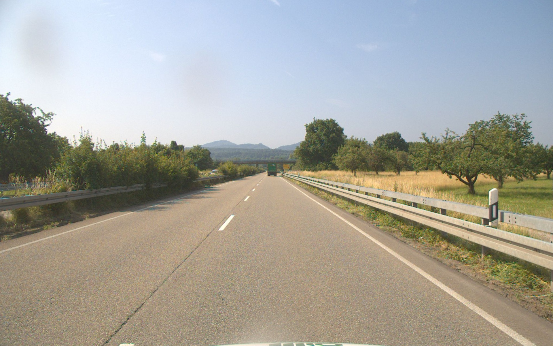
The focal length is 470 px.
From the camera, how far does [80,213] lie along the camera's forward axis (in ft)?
53.7

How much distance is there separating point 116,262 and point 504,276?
20.1 feet

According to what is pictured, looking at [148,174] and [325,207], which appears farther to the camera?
[148,174]

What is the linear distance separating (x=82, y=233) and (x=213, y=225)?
11.0 ft

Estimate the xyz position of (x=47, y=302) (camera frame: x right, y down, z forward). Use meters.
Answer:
(-2.69, 1.46, 5.37)

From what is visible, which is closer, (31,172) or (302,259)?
(302,259)

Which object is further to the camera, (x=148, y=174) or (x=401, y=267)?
(x=148, y=174)

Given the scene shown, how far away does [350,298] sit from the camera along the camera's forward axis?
5658 mm

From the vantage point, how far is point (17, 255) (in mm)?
8233

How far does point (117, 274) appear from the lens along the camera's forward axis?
682 cm

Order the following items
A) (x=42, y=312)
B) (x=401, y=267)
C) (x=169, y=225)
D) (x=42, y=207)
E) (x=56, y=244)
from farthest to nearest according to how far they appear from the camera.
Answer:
(x=42, y=207) → (x=169, y=225) → (x=56, y=244) → (x=401, y=267) → (x=42, y=312)

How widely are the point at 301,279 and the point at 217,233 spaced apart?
201 inches

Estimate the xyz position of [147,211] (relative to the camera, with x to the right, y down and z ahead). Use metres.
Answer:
(-4.89, 1.43, 17.01)

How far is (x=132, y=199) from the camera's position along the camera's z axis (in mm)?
22216

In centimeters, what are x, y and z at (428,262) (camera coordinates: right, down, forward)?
(252, 150, 796)

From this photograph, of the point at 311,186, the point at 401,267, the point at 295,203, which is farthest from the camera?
the point at 311,186

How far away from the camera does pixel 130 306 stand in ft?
17.1

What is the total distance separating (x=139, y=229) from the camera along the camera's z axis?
1180 cm

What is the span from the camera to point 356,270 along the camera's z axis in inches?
286

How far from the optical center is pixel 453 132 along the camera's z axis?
135 feet

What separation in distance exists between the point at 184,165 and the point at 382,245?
24455mm

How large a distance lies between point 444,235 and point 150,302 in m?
6.77

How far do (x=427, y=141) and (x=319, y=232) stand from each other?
101ft
